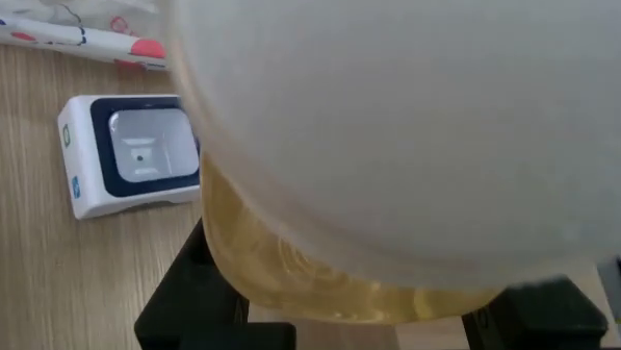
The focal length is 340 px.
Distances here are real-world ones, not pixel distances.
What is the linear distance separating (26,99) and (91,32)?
0.313 ft

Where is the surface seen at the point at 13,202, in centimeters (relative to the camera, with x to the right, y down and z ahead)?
(-24.1, 2.2, 27.2)

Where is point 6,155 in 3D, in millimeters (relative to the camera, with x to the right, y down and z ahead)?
(-251, -16, 277)

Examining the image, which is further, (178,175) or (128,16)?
(128,16)

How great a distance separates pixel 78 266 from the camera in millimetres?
288

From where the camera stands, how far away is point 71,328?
275mm

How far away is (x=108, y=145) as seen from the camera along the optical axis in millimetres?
276

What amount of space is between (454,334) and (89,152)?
1.534 feet

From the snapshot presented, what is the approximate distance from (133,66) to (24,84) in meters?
0.10

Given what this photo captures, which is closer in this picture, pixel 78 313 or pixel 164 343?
pixel 164 343

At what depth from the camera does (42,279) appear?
0.888 feet

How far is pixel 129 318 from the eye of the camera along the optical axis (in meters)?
0.30

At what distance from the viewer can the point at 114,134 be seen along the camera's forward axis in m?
0.28

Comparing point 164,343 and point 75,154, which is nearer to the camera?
point 164,343

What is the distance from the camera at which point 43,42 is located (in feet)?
0.87

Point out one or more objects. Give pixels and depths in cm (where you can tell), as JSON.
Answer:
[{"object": "scanner", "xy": [137, 156], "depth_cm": 28.6}, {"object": "cap", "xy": [398, 115]}]

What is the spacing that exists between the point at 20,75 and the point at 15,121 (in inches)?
1.71

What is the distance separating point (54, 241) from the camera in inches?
11.11
